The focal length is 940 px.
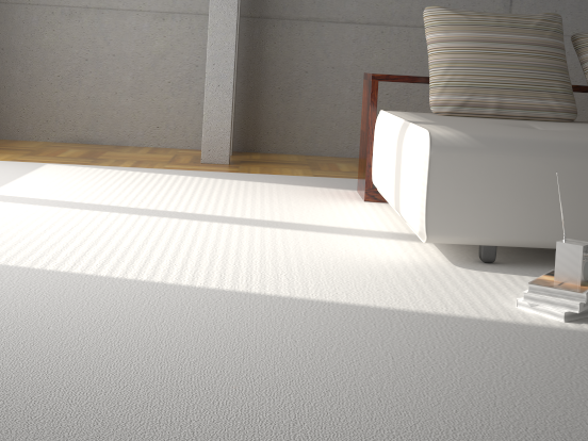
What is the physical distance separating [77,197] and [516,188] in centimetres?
231

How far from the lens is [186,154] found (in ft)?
23.5

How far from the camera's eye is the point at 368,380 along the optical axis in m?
2.37

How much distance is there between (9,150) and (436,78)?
3355 mm

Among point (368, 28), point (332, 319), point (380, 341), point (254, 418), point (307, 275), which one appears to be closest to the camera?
point (254, 418)

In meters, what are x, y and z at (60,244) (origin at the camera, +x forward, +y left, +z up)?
(3.73, 0.91, -0.09)

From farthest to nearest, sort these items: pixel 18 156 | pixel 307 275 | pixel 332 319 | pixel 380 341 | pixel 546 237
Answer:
pixel 18 156, pixel 546 237, pixel 307 275, pixel 332 319, pixel 380 341

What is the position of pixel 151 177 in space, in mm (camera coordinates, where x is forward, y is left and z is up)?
(5800, 870, 266)

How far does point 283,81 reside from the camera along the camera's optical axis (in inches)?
296

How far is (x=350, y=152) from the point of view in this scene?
765 centimetres

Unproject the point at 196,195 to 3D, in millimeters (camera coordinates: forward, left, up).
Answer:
(5174, 531, 139)

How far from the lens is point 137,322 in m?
2.75

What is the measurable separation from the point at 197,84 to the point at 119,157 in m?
1.08

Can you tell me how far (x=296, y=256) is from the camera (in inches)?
148

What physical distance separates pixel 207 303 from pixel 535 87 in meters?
2.63

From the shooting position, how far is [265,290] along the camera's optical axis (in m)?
3.20

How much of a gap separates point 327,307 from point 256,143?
184 inches

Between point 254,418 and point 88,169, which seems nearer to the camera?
point 254,418

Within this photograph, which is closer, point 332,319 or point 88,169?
point 332,319

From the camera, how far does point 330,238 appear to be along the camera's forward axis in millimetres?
4172

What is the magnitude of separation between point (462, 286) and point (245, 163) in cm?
360

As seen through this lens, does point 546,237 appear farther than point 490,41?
No

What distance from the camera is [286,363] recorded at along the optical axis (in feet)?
8.09
